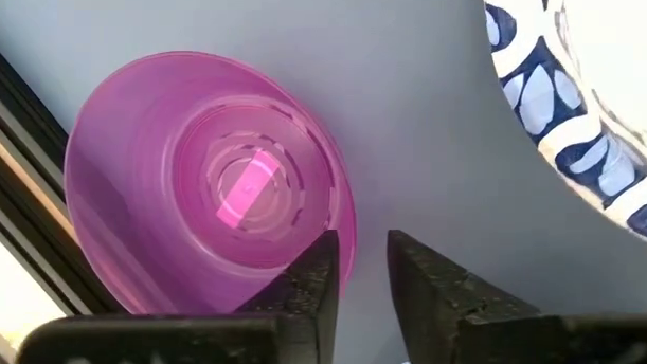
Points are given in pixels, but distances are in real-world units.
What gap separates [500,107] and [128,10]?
172 millimetres

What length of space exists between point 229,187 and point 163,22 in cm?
8.3

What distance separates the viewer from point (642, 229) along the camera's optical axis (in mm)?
92

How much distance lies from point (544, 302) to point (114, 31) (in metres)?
0.239

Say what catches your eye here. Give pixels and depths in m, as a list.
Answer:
- purple bowl [207,183]: 0.158 m

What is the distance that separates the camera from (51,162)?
0.171 meters

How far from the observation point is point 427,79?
13.9cm

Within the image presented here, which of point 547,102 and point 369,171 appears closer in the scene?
point 547,102

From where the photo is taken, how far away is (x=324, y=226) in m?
0.153

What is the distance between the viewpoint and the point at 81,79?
0.179m

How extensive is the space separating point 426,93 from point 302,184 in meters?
0.064

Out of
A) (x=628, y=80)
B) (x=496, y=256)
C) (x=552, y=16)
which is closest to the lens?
(x=552, y=16)

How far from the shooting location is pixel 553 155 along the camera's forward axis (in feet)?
0.312

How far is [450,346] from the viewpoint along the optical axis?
0.062 metres

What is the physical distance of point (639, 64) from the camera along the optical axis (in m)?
0.115

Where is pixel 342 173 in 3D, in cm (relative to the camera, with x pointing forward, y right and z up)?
(15.4, 0.9, 0.4)

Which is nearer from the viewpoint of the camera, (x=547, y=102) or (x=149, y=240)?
(x=547, y=102)

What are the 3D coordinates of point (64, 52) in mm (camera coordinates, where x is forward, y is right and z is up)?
(178, -133, 66)
